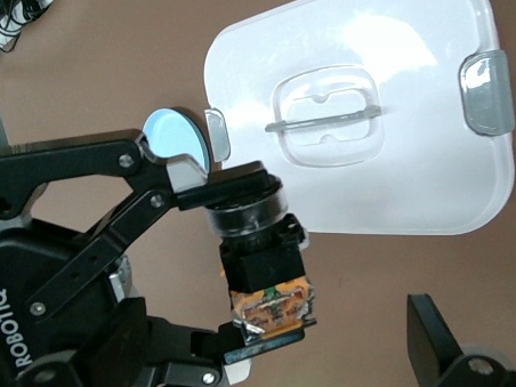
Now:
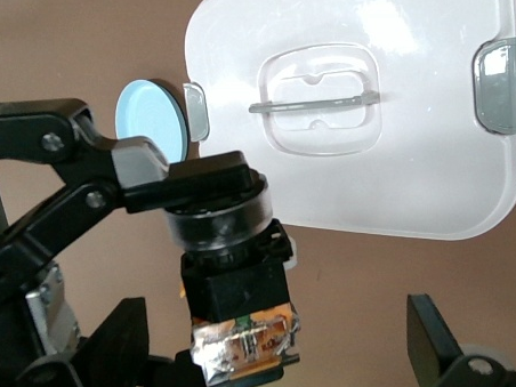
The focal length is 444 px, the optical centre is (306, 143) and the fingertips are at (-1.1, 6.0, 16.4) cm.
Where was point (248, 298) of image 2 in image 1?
[273, 272]
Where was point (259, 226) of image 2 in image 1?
[278, 216]
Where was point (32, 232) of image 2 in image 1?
[114, 227]
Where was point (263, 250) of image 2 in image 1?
[282, 236]
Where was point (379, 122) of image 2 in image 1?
[382, 133]
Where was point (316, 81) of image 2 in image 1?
[324, 100]
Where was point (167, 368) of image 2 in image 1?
[212, 336]
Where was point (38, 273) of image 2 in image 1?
[116, 259]
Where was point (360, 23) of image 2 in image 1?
[359, 46]
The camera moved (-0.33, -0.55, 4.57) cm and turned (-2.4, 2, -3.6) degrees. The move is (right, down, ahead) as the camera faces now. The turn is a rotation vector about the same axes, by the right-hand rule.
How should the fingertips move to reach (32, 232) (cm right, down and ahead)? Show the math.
Same point in image 1: (114, 227)
Lens distortion: small
Corrected for the turn = (114, 227) rotated by (2.4, -2, 3.6) degrees = (92, 196)
Shift in x = 92 - 32 = 60 px
Pixels from centre = 92 - 306 = -214 px
Depth = (focal length * move right - pixels from centre * move ahead) / shift = (444 * (-0.33) - (-214) * 4.57) / 60 = (-146.52 - (-977.98)) / 60 = 831.46 / 60 = 13.9 cm
Right of the camera = (x - centre x) * depth / focal length = (32 - 306) * 13.9 / 444 = -8.6 cm
Down from the camera = (y - centre y) * depth / focal length = (232 - 143) * 13.9 / 444 = 2.8 cm
From the fingertips = (right, down, depth) - fingertips = (-8.6, 2.8, 13.9) - (-1.1, 6.0, 16.4) = (-7.5, -3.2, -2.5) cm
Between the fingers? no
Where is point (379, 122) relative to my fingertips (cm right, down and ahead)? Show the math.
Same point in image 1: (382, 133)
Lens distortion: small
Corrected for the turn = (382, 133) rotated by (2.4, -2, 3.6) degrees = (367, 119)
Shift in x = 367 - 379 = -12 px
Pixels from centre = 367 - 306 = 61 px
Depth = (focal length * move right - pixels from centre * move ahead) / shift = (444 * (-0.33) - 61 * 4.57) / (-12) = (-146.52 - 278.77) / (-12) = -425.29 / (-12) = 35.4 cm
Right of the camera = (x - centre x) * depth / focal length = (379 - 306) * 35.4 / 444 = 5.8 cm
Down from the camera = (y - centre y) * depth / focal length = (122 - 143) * 35.4 / 444 = -1.7 cm
From the fingertips = (right, down, depth) - fingertips = (5.8, -1.7, 35.4) - (-1.1, 6.0, 16.4) = (6.9, -7.7, 19.0) cm
Between the fingers? no
